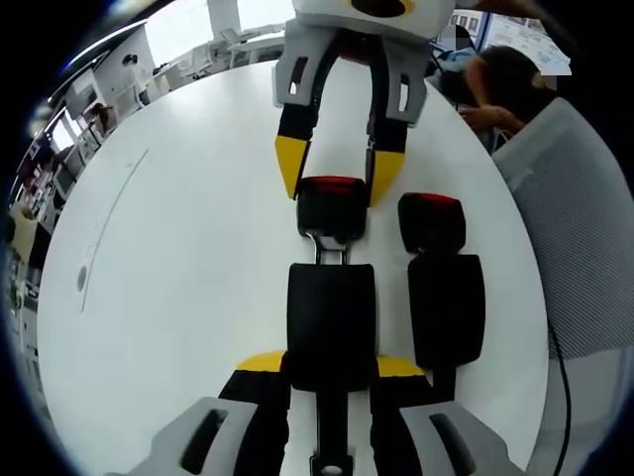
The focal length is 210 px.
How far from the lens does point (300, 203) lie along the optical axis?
153 mm

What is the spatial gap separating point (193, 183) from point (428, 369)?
0.28m

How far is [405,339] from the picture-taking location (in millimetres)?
130

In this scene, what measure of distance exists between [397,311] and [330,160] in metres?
0.15

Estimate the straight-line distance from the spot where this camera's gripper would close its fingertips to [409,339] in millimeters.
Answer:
58

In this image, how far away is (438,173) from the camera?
19.2 cm

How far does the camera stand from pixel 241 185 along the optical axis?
0.610 feet

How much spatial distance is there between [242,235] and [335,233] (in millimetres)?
77

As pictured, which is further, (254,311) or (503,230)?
(503,230)

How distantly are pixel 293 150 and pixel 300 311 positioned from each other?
4.09 inches

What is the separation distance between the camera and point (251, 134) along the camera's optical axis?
0.731ft

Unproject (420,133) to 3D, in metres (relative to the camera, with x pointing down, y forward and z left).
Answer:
(-0.159, 0.223, -0.126)

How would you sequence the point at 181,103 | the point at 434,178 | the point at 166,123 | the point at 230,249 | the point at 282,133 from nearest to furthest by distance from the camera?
the point at 282,133, the point at 230,249, the point at 434,178, the point at 166,123, the point at 181,103

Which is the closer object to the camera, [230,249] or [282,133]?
[282,133]

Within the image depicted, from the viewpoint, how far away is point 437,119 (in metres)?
0.24

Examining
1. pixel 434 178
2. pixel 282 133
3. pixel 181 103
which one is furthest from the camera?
pixel 181 103

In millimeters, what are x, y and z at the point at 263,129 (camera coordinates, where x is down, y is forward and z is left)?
(-159, 226, 79)

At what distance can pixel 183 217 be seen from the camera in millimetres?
174

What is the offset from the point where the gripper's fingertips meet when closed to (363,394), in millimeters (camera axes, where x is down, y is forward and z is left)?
(35, 0, -22)

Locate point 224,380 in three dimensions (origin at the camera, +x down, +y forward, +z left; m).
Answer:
(0.091, 0.119, 0.072)

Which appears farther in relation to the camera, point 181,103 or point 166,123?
point 181,103

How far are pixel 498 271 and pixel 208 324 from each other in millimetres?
255

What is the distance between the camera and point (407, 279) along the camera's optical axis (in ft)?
0.48

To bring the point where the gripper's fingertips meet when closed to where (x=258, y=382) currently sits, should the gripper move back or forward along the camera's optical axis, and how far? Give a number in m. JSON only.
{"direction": "back", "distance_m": 0.043}

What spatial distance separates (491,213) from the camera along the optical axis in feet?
0.57

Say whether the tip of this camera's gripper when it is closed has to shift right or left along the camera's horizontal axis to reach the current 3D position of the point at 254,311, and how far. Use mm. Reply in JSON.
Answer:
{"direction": "left", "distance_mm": 54}

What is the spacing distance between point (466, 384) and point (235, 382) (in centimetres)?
16.0
